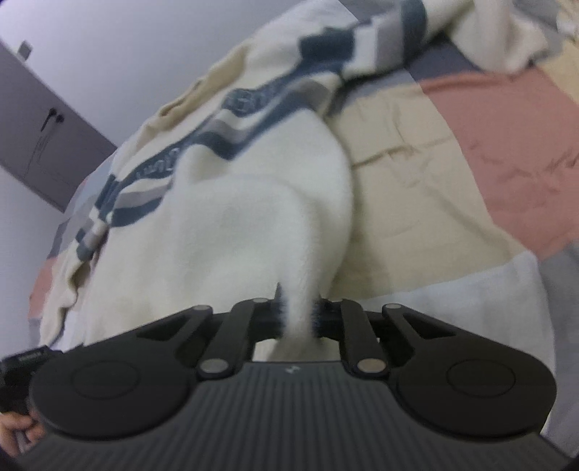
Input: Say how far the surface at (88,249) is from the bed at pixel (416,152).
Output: Looks like 510 mm.
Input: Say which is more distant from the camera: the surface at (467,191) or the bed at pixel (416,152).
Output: The bed at pixel (416,152) sits farther back.
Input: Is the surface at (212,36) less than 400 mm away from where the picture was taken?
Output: nope
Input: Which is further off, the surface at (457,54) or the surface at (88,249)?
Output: The surface at (88,249), it's more distant.
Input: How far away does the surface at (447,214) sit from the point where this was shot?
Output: It's 176 mm away.
